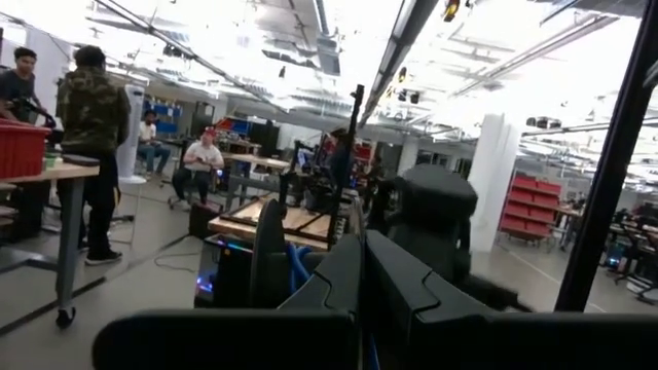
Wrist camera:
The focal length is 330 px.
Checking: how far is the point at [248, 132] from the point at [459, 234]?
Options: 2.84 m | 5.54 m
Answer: 5.54 m
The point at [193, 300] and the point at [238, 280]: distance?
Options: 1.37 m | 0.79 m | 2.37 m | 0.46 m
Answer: 0.46 m
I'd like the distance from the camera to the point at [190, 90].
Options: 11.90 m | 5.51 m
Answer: 5.51 m
